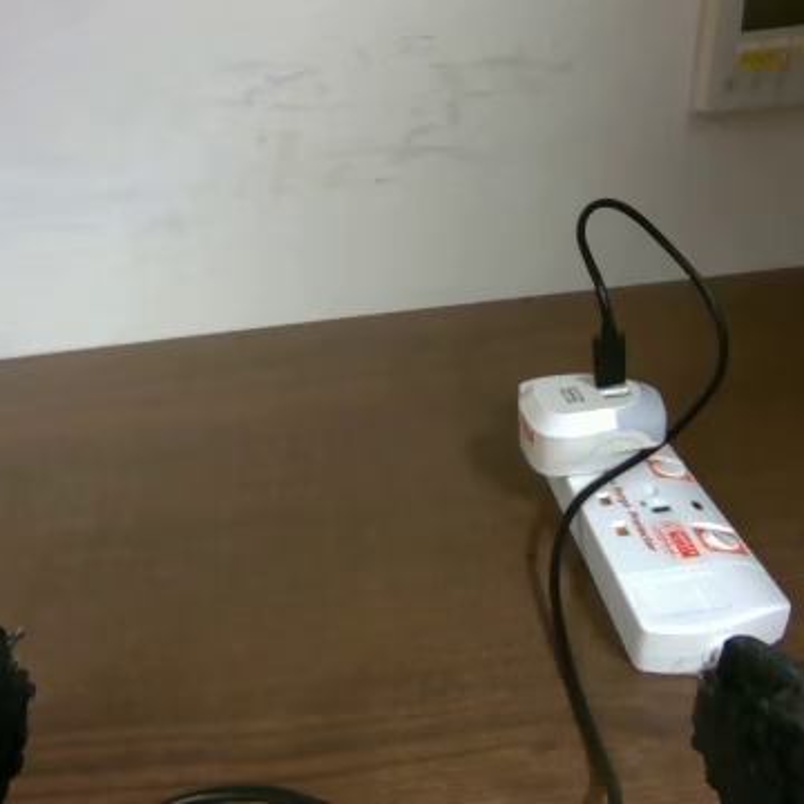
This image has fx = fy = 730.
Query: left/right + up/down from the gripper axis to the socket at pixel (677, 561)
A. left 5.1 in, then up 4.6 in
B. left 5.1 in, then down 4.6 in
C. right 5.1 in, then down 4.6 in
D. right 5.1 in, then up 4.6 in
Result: C
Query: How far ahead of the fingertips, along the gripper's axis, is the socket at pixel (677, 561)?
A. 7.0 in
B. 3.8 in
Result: A
